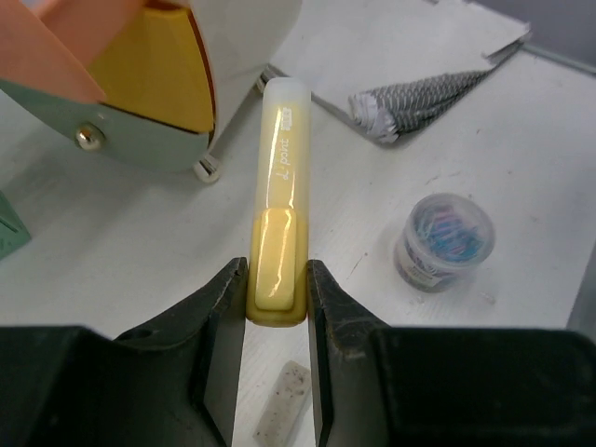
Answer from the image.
(1) If this photo were flipped horizontally, left to right, would the yellow plastic highlighter at pixel 276,298 be on the right or left side of the green highlighter at pixel 15,237?
Solution: left
(2) Suppose the yellow plastic highlighter at pixel 276,298 gets towed away from the green highlighter at pixel 15,237. Which side of the yellow plastic highlighter at pixel 276,298 is at the back, right or left?
Solution: left
(3) Suppose a depth sensor read the yellow plastic highlighter at pixel 276,298 as exactly as far away as the green highlighter at pixel 15,237, and the reading for the green highlighter at pixel 15,237 was accurate. Was the reading for the yellow plastic highlighter at pixel 276,298 too low or too high?
Solution: too high
